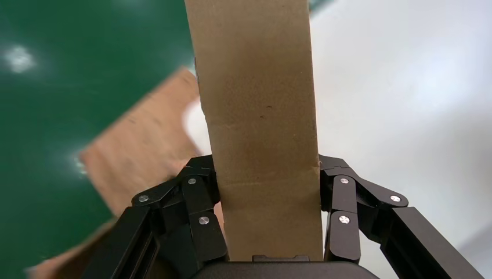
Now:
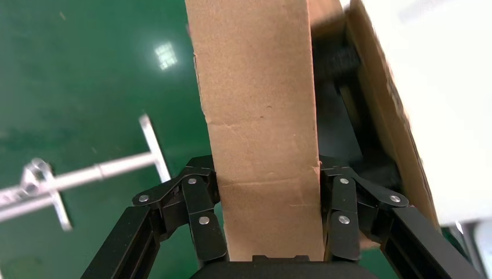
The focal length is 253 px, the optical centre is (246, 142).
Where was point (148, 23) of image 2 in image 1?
[4, 183]
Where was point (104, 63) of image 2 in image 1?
out of view
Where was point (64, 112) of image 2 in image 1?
out of view
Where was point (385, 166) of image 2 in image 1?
out of view
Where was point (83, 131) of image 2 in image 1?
out of view
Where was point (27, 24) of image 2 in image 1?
out of view
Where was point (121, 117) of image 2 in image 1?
out of view
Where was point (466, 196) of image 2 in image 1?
out of view
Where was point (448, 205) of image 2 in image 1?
out of view
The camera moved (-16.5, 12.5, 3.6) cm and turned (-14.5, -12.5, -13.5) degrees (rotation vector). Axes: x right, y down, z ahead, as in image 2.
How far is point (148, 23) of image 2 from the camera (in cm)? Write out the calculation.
Match in image 1: (4, 183)
Lens distortion: small
With the camera's turn undone = (4, 183) rotated by (14.5, 12.5, 13.5) degrees = (94, 74)
Disparity in x = 94 - 148 = -54 px
Pixels from centre = 94 - 246 = -152 px
Depth = (focal length * move right - pixels from centre * move ahead) / disparity = (253 * (-16.5) - (-152) * 3.6) / (-54) = (-4174.5 - (-547.2)) / (-54) = -3627.3 / (-54) = 67.2 cm
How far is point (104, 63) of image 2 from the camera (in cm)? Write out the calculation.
Match in image 1: out of view, so can't triangulate
Depth ≈ 74.3 cm
